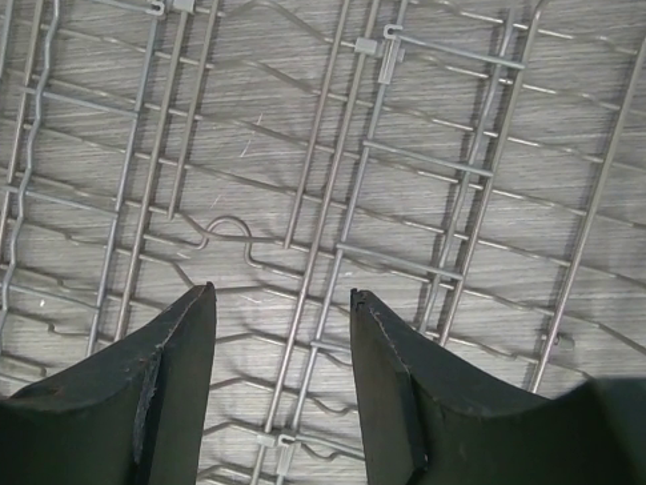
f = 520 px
is the spot at x=421, y=315 further away than 20 inches from cam Answer: Nope.
is the spot at x=485, y=304 further away than 20 inches from cam Answer: Nope.
is the spot at x=137, y=283 further away than 6.2 inches from cam Answer: Yep.
is the spot at x=143, y=25 further away than 7.5 inches from cam Answer: Yep.
is the spot at x=119, y=12 further away than 20 inches from cam Answer: Nope.
is the spot at x=41, y=132 further away than 20 inches from cam Answer: Nope.
From the camera, how far is the spot at x=303, y=84? Answer: About 11.5 inches.
how far apart the spot at x=119, y=12 and the spot at x=137, y=283 Answer: About 6.2 inches.
